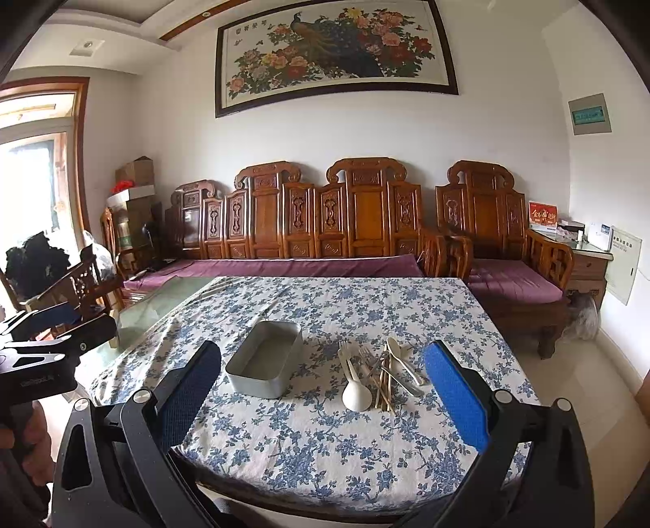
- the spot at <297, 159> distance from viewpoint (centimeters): 163
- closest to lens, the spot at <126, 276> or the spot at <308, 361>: spot at <308, 361>
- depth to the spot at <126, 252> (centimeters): 151
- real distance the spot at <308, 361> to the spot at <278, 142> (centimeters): 159
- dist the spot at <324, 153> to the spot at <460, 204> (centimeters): 97
